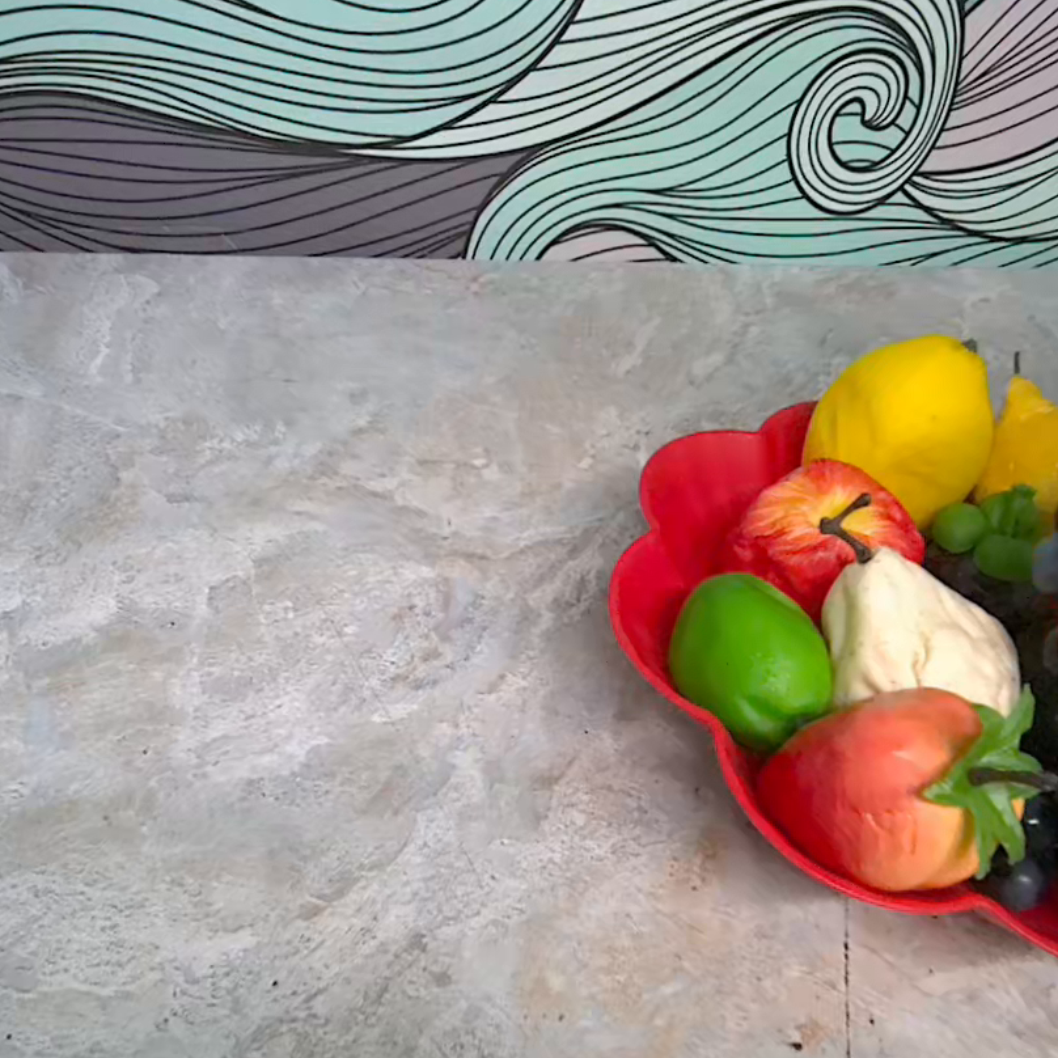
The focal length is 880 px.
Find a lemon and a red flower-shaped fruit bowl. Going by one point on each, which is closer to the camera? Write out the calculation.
Lemon: pixel (905, 420), depth: about 34.7 cm
Red flower-shaped fruit bowl: pixel (712, 470), depth: about 38.1 cm
Compare the depths: 34.7 < 38.1
Closer: lemon
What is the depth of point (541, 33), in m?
0.541
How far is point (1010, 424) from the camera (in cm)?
36.4
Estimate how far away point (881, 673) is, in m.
0.281
